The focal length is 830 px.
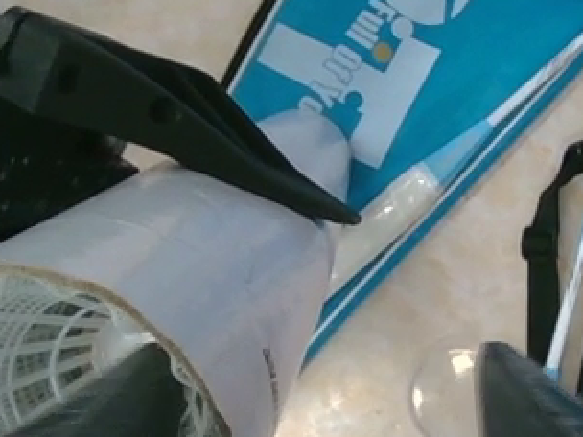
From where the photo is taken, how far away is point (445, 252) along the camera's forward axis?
19.29 inches

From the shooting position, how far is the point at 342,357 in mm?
495

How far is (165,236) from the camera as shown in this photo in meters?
0.169

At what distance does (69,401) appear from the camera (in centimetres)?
11.1

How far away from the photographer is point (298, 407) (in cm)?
49.7

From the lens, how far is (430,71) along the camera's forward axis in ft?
1.624

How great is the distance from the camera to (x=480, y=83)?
48.6 centimetres

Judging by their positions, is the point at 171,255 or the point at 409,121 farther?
the point at 409,121

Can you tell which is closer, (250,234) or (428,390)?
(250,234)

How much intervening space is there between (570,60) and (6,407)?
0.407 meters

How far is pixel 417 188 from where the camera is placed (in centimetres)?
47.3

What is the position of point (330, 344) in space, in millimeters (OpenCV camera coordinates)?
(24, 76, 498)

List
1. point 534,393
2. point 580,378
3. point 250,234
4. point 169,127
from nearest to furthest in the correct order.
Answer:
1. point 534,393
2. point 250,234
3. point 169,127
4. point 580,378

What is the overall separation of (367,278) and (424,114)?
104mm

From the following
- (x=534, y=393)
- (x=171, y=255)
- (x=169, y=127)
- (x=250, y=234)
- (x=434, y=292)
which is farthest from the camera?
(x=434, y=292)

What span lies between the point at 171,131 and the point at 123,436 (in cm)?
14.1

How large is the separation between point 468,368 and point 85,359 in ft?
1.128

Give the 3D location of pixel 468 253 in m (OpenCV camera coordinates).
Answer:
(0.106, 0.021, 0.486)

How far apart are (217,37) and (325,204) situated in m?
0.310

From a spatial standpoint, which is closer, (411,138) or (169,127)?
(169,127)

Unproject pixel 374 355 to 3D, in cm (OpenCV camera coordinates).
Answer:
(5.0, 8.2, 49.0)

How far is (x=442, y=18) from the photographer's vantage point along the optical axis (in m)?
0.499

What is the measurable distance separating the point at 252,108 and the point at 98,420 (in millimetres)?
427
